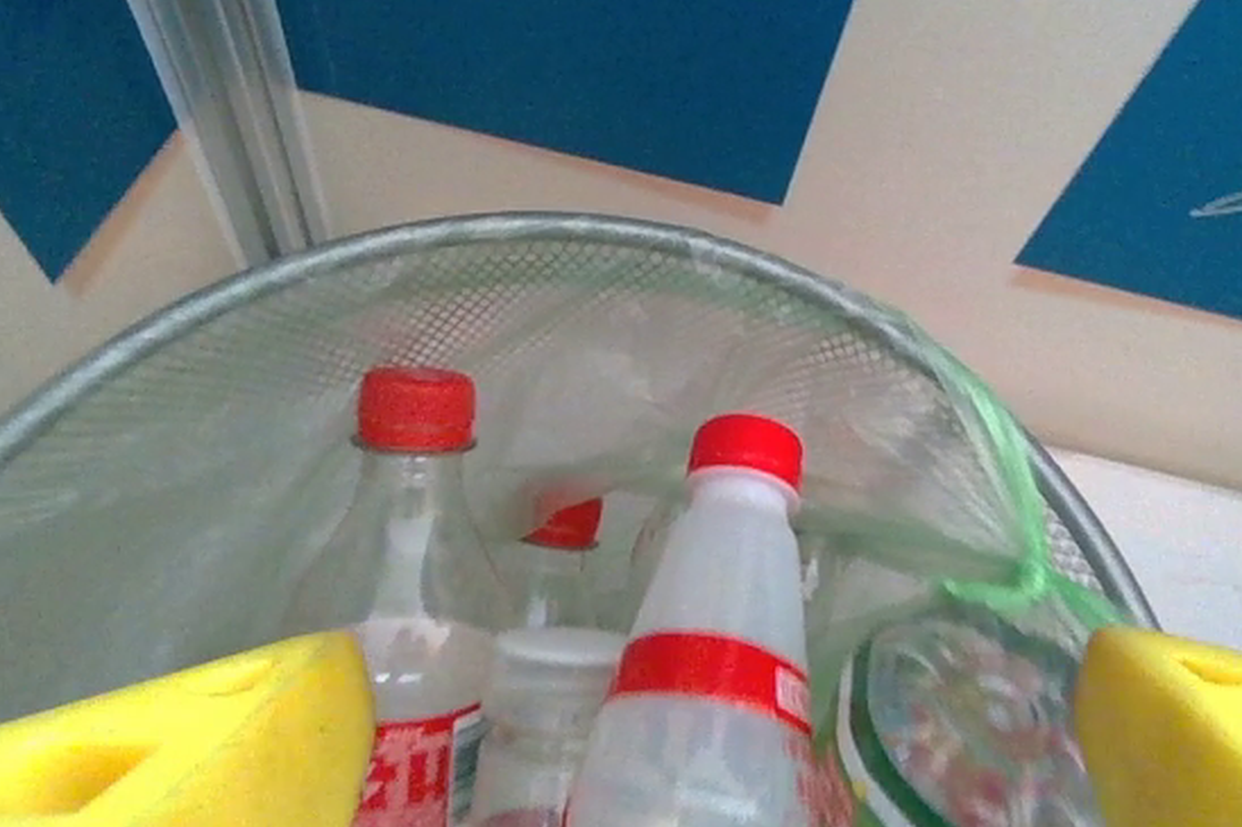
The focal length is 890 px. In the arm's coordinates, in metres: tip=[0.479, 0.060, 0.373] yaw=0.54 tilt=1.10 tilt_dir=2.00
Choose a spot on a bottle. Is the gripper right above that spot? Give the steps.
Bottle: pixel (694, 787)
Going straight down, the gripper lands at: (626, 824)
Error right in the image ~ 0.012 m
Error up in the image ~ 0.006 m
Image right, in the arm's axes = (cos(yaw), sin(yaw)) = (cos(0.54), sin(0.54)) = (0.858, 0.514)
Image up, in the arm's axes = (-sin(yaw), cos(yaw)) = (-0.514, 0.858)
Move = error right * image right + error up * image up = 0.012 * (0.858, 0.514) + 0.006 * (-0.514, 0.858) = (0.007, 0.011) m
New position = tip + move = (0.479, 0.060) + (0.007, 0.011) = (0.486, 0.071) m
Length of the move = sqrt(0.007**2 + 0.011**2) = 0.013 m
Lined up (within 0.02 m)? 0.013 < 0.02, so yes
